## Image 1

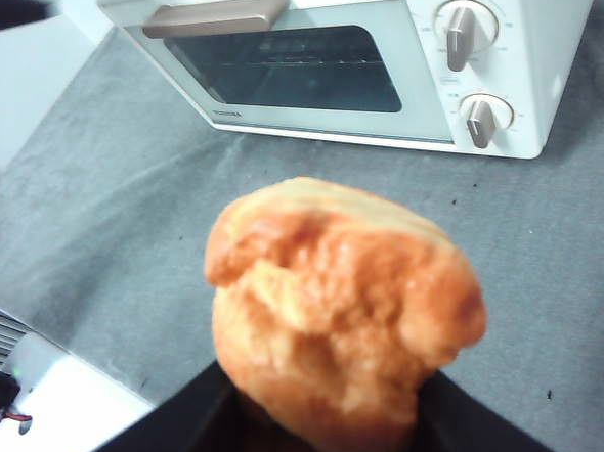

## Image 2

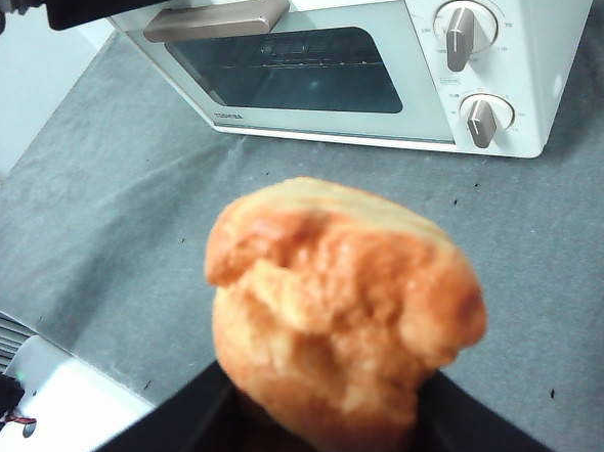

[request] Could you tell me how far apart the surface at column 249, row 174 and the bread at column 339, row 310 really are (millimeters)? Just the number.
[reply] 466
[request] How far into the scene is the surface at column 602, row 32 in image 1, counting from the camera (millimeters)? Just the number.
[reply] 399
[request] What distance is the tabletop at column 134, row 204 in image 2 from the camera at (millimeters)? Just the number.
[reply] 607
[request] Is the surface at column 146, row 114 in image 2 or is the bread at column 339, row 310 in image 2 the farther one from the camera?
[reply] surface at column 146, row 114 in image 2
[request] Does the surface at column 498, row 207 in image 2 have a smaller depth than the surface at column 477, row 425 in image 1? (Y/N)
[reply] N.
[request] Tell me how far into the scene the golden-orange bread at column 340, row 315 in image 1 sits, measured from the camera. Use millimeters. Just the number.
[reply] 76
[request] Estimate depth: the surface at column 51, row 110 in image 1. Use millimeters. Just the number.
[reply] 857
